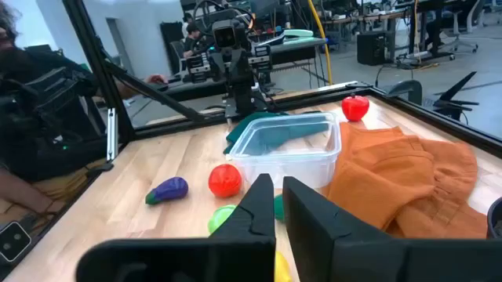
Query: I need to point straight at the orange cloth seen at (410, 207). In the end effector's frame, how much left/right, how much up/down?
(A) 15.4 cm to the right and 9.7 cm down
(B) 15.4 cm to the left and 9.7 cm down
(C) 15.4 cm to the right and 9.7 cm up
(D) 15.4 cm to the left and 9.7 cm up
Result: A
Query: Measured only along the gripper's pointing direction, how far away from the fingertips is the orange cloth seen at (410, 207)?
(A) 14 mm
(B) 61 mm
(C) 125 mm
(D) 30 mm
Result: C
